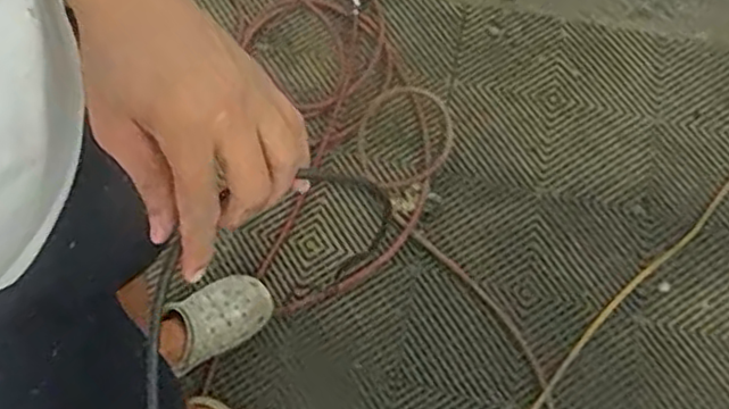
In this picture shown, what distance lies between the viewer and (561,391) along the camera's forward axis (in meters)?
1.332

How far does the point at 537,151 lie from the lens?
1482 mm

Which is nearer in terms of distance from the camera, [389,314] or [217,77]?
[217,77]

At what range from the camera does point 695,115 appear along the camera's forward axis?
1500 mm

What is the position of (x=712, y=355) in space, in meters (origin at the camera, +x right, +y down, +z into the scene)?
(0.607, 0.260, 1.374)

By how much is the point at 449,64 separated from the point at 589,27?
0.309 metres

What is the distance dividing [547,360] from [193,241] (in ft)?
3.518

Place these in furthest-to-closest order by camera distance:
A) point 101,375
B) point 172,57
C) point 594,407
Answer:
point 594,407
point 101,375
point 172,57

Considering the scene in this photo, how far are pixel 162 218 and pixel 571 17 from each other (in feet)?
4.529

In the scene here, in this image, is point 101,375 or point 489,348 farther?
point 489,348

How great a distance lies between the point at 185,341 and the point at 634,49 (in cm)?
106.2

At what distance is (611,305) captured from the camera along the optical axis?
4.561 ft

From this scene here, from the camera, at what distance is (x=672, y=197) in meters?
1.448

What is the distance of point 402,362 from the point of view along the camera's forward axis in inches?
54.06

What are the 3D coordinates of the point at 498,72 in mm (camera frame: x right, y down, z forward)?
(276, -275, 1541)

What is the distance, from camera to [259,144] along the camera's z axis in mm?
392

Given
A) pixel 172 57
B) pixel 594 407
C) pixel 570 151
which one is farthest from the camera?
pixel 570 151

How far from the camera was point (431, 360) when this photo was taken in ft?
4.499

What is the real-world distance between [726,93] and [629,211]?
325 mm

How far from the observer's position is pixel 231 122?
38.4 centimetres

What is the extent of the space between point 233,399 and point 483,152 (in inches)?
26.09

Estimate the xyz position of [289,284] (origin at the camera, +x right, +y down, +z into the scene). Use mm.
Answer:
(-143, 149, 1419)
